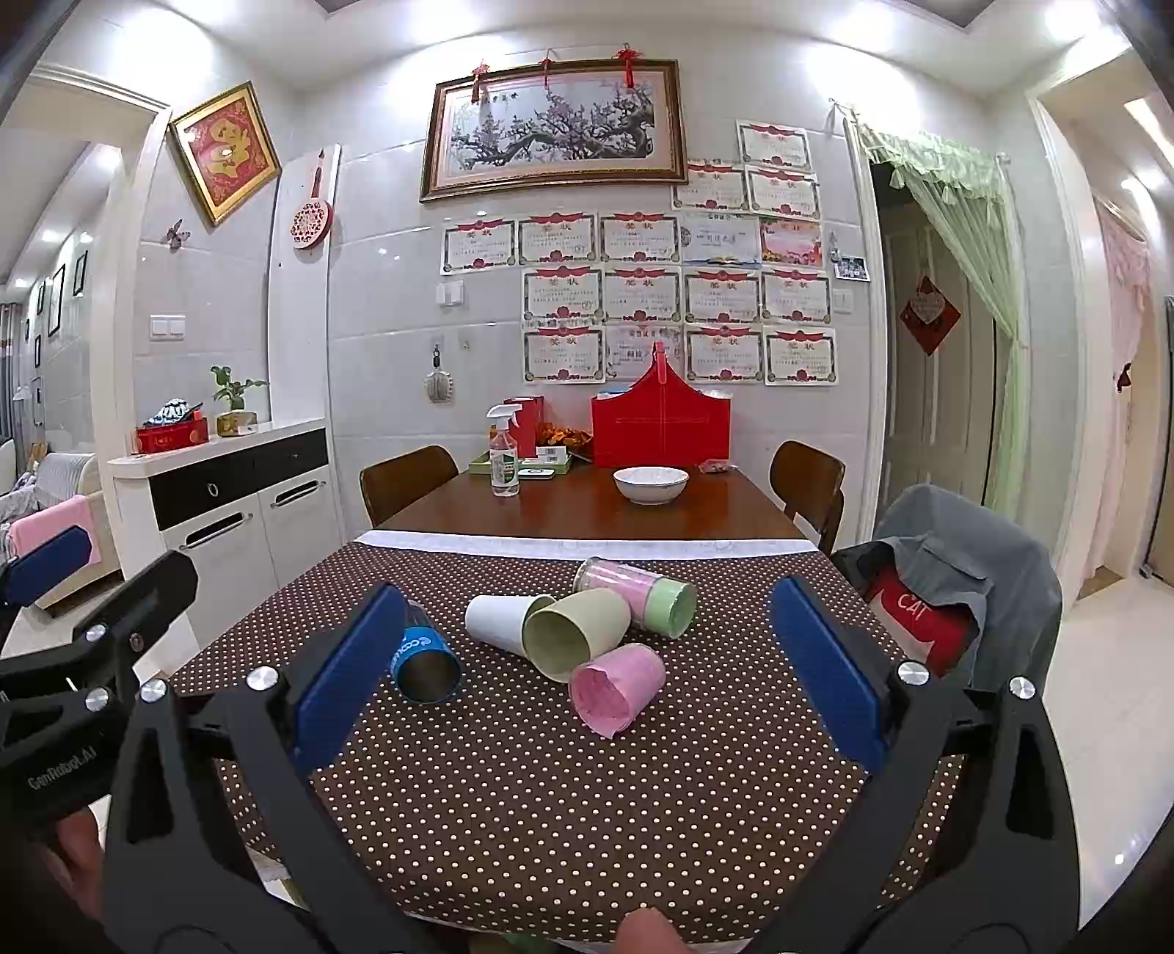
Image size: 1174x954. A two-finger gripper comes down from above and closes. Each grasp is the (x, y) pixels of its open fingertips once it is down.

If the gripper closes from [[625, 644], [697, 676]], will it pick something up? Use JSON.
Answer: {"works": false, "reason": "misses"}

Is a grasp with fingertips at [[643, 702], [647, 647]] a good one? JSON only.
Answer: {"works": false, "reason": "finger_hits_object"}

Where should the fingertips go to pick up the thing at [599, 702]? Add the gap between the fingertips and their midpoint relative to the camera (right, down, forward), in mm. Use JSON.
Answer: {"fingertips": [[566, 684], [668, 684]], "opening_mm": 90, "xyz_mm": [24, 202, 360]}

